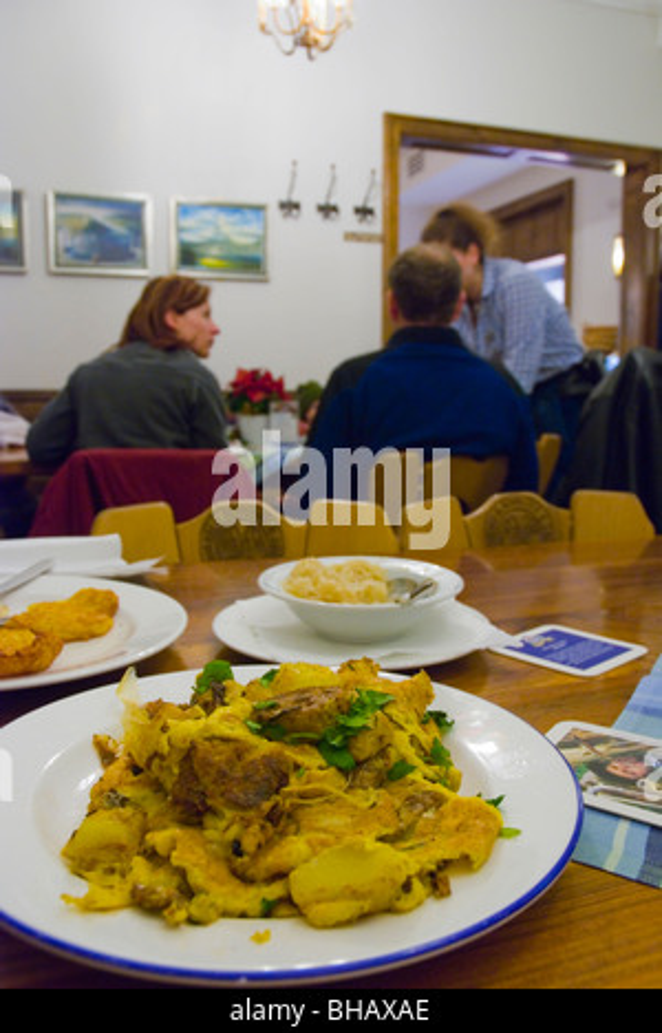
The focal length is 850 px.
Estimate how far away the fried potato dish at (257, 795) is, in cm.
45.6
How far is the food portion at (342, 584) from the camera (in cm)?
91.3
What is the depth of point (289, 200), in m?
4.703
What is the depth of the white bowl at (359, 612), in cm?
85.7
